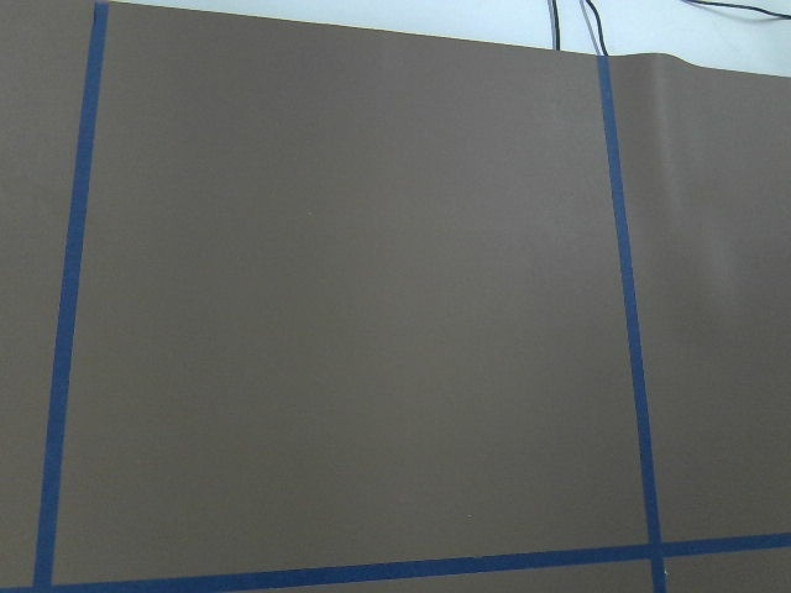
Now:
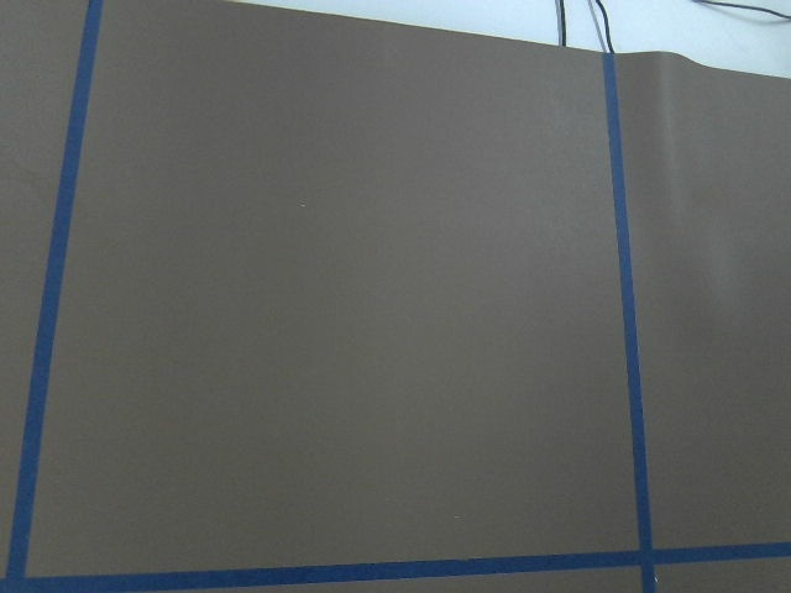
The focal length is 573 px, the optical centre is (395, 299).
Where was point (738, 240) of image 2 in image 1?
[735, 236]
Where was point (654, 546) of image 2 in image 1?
[663, 539]
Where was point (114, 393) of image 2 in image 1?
[131, 402]
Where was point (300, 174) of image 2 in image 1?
[307, 183]
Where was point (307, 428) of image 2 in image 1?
[320, 431]
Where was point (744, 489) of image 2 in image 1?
[749, 480]
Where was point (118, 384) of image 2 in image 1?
[135, 394]
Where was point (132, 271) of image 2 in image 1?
[146, 282]
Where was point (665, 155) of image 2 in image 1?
[662, 154]
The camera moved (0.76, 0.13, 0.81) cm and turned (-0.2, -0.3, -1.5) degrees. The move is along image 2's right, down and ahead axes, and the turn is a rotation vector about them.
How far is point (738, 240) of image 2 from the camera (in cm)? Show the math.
Same point in image 1: (735, 236)
Lens distortion: small
Without the rotation = (735, 236) rotated by (0.2, 0.3, 1.5) degrees = (741, 243)
Shift in x = 741 - 738 = 3 px, too small to triangulate
Depth by eye ~ 44.4 cm
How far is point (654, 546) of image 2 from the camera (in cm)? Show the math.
Same point in image 1: (663, 539)
Lens distortion: small
Without the rotation = (663, 539) rotated by (0.2, 0.3, 1.5) degrees = (660, 544)
Shift in x = 660 - 654 = 6 px, too small to triangulate
Depth by eye ~ 39.1 cm
